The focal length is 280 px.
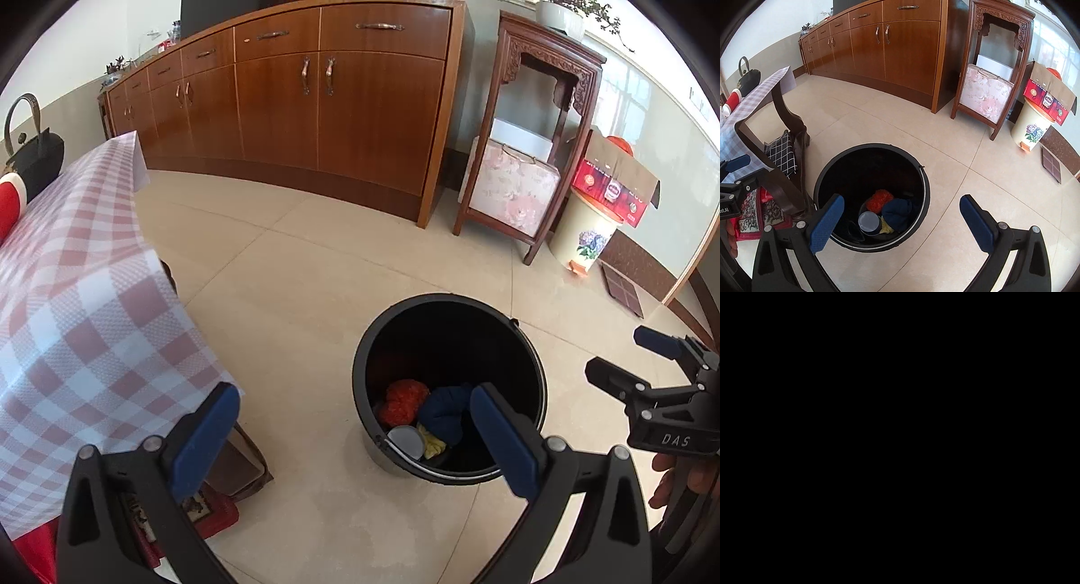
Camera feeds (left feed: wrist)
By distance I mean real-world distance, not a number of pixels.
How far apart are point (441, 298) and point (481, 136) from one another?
22.83 inches

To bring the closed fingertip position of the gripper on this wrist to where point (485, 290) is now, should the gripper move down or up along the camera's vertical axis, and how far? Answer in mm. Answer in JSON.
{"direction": "up", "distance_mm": 80}

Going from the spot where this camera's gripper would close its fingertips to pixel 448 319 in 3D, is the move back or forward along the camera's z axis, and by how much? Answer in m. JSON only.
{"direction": "forward", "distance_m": 0.245}

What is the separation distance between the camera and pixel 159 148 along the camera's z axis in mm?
1140

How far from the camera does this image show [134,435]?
10.3cm

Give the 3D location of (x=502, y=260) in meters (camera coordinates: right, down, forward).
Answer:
(0.503, -0.152, 0.811)

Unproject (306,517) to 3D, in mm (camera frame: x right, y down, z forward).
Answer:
(-76, 352, 355)

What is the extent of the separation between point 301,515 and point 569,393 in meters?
0.661

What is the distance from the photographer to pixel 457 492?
386 mm

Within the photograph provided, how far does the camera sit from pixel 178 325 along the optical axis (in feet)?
0.292

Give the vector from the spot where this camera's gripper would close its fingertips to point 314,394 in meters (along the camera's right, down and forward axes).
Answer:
(-0.070, 0.135, 0.373)

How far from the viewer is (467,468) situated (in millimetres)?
298

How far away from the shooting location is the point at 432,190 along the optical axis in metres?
0.772

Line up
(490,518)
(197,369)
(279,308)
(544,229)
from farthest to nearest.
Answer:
1. (544,229)
2. (279,308)
3. (490,518)
4. (197,369)

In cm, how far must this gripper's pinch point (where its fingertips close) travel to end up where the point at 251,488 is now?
31.9

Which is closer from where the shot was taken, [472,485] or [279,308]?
[472,485]

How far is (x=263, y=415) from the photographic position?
1.538 feet

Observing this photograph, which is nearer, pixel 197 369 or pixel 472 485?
pixel 197 369

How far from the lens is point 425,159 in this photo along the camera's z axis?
0.717 meters

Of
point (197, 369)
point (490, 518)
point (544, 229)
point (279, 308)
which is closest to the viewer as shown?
point (197, 369)

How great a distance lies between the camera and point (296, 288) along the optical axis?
0.680m

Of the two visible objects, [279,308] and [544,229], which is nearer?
[279,308]

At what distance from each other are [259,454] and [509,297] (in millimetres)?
729

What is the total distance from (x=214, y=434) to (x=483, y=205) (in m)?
0.922

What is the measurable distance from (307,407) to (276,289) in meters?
0.312

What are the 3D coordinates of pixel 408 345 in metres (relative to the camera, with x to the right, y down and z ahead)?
(0.088, 0.060, 0.413)

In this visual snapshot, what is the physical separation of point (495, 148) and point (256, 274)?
783 mm
